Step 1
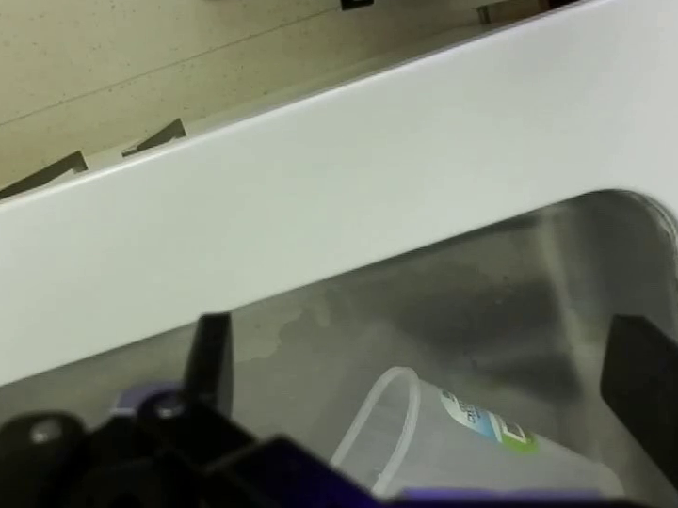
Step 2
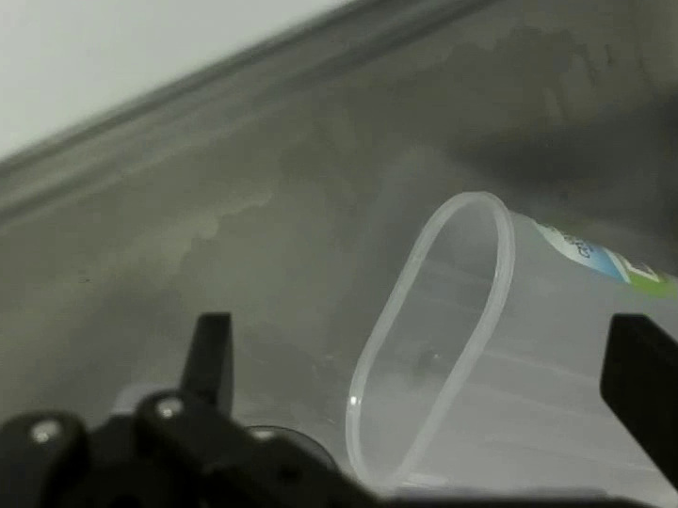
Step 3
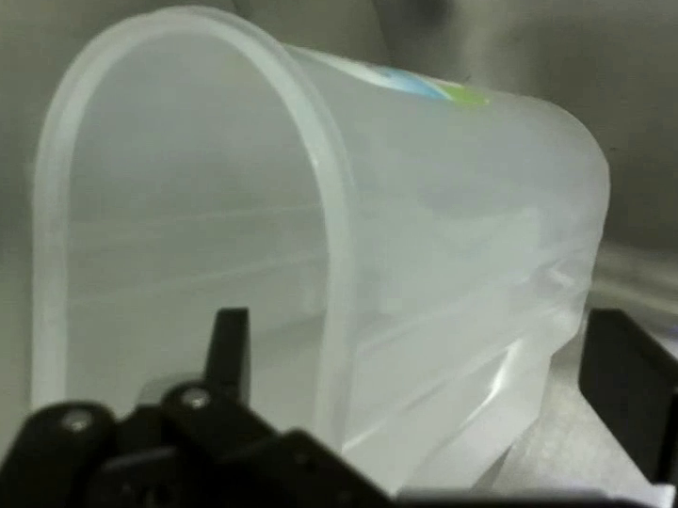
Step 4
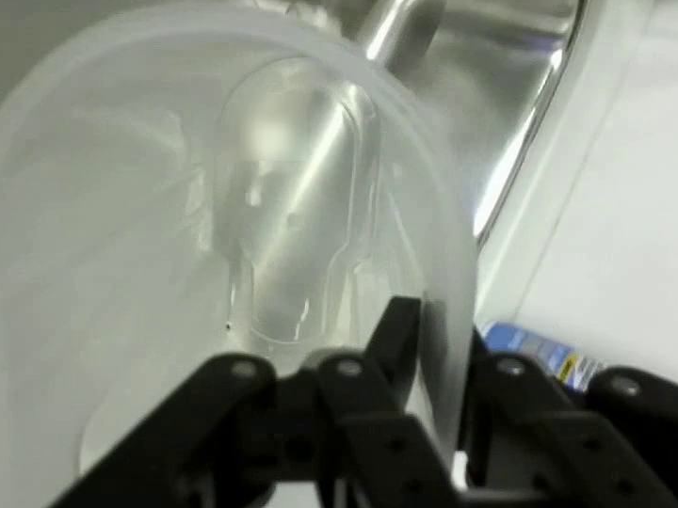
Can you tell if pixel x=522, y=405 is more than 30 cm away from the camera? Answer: Nope.
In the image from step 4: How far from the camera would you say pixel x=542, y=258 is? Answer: 47.8 cm.
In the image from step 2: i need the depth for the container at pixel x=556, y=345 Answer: 34.3 cm.
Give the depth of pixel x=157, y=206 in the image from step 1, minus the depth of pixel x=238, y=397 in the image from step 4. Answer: 26.8 cm.
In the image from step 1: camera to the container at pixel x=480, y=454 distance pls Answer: 51.9 cm.
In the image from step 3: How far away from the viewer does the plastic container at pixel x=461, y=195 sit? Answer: 17.7 cm.
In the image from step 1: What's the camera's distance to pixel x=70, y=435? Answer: 10.3 cm.
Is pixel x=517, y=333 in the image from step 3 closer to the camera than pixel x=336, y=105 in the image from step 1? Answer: Yep.
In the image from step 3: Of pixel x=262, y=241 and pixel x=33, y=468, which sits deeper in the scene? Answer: Pixel x=262, y=241.
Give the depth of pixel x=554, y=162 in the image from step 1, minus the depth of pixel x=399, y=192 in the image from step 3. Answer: 25.4 cm.
